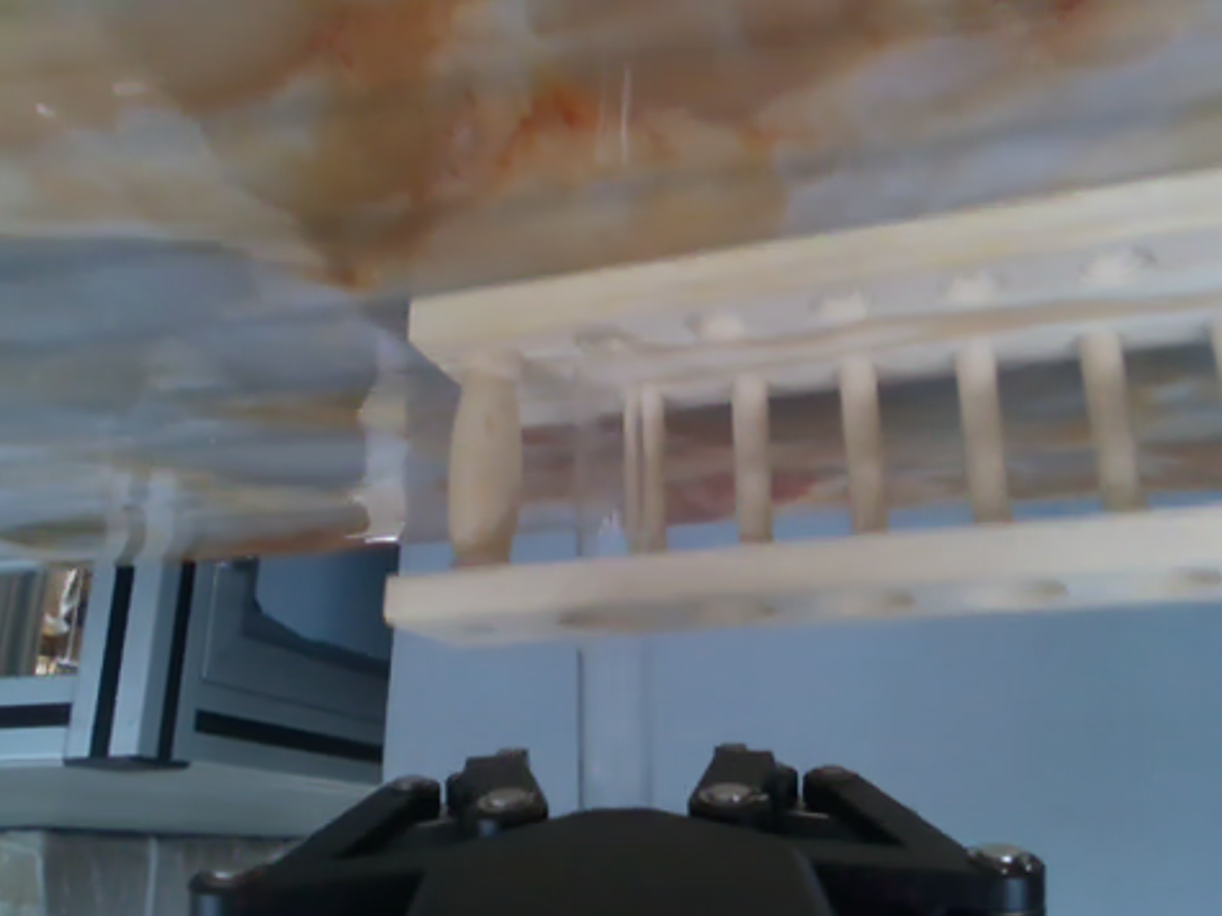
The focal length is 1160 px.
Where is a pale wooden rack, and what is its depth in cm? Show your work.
Pixel: (1086, 274)
Endpoints: (909, 222), (938, 615)
Apparent span = √((938 − 909)² + (615 − 222)²) = 394 px
True span ≈ 8.7 cm
Depth = focal length × true span ÷ apparent span = 1160 × 8.7 ÷ 394 = 25.6 cm
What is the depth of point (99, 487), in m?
0.438
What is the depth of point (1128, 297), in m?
0.271
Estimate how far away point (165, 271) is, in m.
0.283
